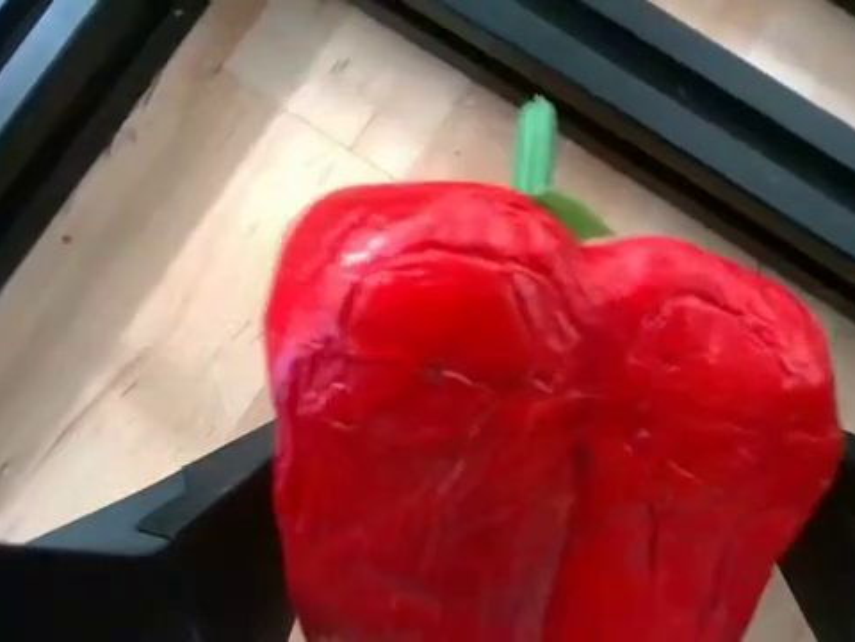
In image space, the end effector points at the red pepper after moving up.
